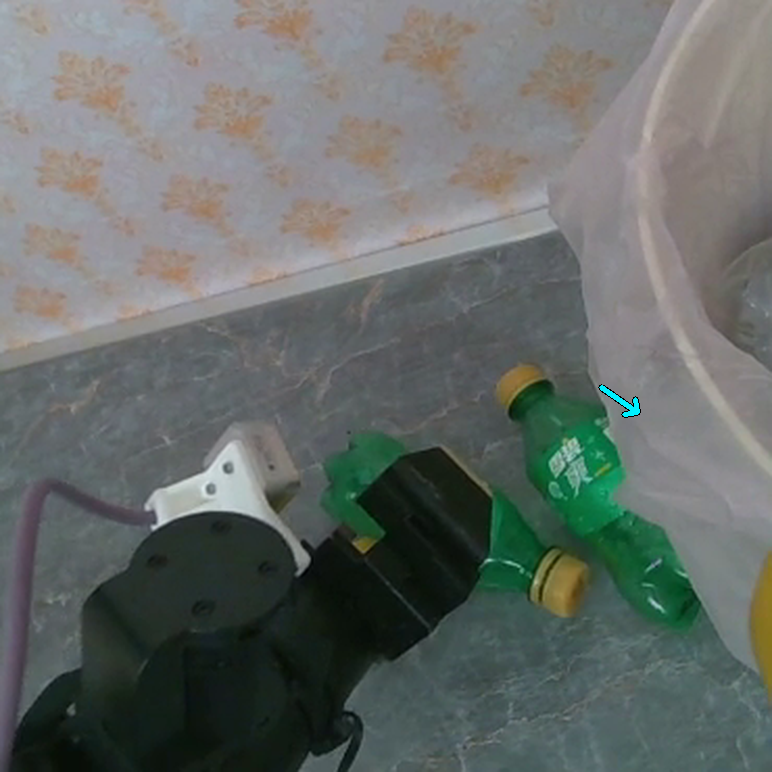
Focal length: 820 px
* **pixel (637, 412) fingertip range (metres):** 0.12
